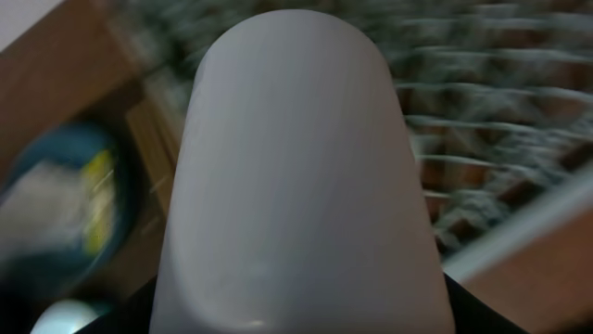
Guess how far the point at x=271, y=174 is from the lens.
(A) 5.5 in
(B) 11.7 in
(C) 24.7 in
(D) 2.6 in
D
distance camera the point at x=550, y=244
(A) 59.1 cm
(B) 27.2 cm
B
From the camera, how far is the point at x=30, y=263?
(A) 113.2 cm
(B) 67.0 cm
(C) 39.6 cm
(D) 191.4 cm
C
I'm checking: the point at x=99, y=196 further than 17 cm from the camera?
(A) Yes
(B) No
A
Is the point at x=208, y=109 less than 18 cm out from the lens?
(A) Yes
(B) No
A
